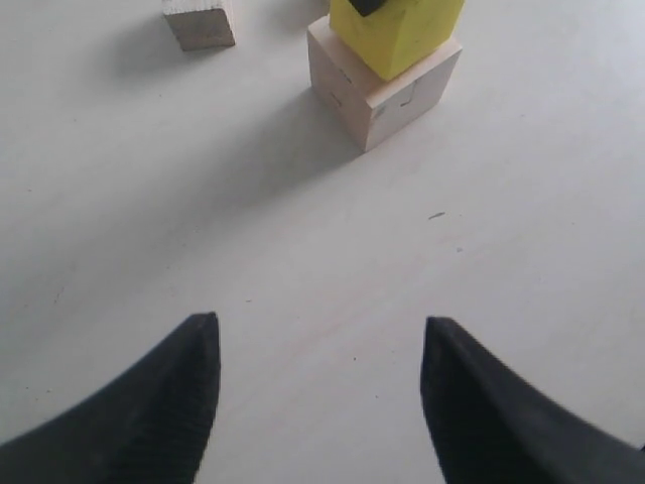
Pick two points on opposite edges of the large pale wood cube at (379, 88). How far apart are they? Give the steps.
Real size ~ 10.8 cm
Edge pixels: (311, 77), (440, 99)
Apparent size = sqrt((440 - 311)**2 + (99 - 77)**2) = 131 px
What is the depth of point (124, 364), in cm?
37.9
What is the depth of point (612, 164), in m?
0.41
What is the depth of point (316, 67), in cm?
38.4
